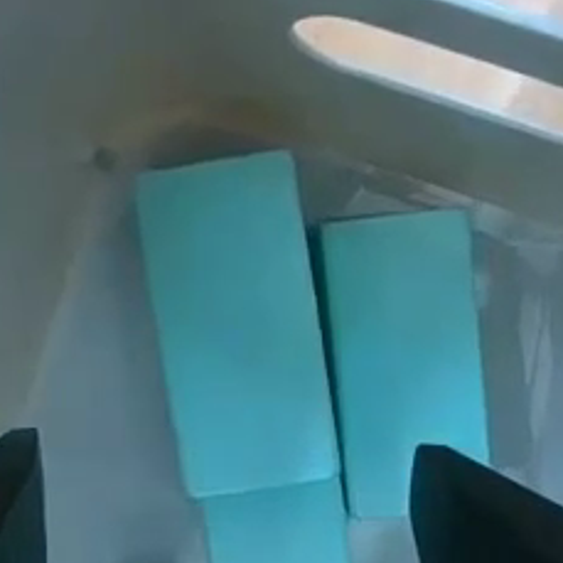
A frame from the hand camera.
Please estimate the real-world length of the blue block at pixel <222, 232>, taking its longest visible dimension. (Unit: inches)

2.3 in

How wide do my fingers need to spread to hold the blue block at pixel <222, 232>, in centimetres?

2.9 cm

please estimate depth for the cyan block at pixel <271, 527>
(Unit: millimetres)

162 mm

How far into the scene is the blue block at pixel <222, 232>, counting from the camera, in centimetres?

14.2 cm

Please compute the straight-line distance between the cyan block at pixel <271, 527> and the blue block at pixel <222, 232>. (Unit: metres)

0.061 m

